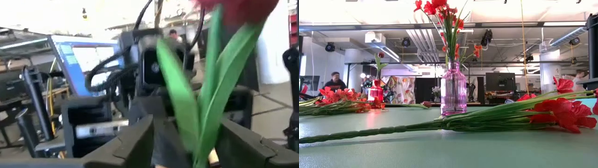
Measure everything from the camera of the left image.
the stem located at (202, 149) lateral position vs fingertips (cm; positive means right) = 1.0
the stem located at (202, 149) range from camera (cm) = 10.2
